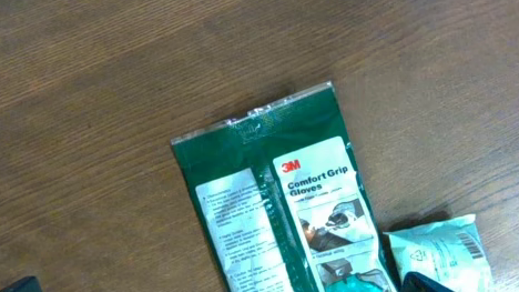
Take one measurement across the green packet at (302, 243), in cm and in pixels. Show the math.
Physical size ≈ 13.3 cm
Opposite edges: (221, 269), (373, 221)
Size in pixels = sqrt((373 - 221)^2 + (269 - 221)^2) = 159 px
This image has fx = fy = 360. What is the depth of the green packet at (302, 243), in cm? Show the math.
Depth = focal length * physical size / size in pixels = 360 * 13.3 / 159 = 30.1 cm
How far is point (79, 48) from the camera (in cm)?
31.0
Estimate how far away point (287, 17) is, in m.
0.325
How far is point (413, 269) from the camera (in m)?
0.305
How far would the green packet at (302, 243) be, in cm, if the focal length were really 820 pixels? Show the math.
Depth = focal length * physical size / size in pixels = 820 * 13.3 / 159 = 68.6 cm
